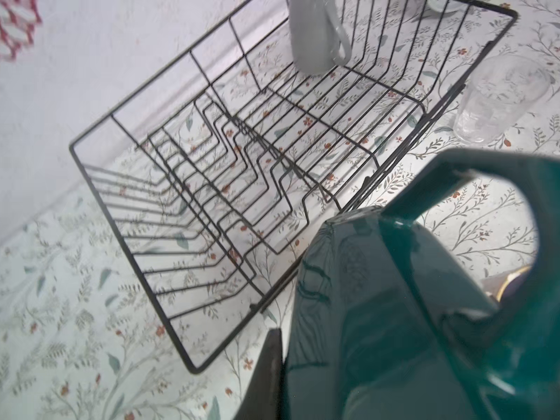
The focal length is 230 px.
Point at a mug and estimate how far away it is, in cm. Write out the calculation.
Location: (317, 31)
Edge pixels: (291, 38), (345, 33)
Span in pixels = sqrt((345 - 291)**2 + (38 - 33)**2) = 54 px
Physical span ~ 8.3 cm
Depth = focal length * physical span / span in pixels = 230 * 8.3 / 54 = 35.4 cm
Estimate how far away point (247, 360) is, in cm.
26.9
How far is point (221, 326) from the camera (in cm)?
28.9
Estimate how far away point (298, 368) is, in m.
0.07
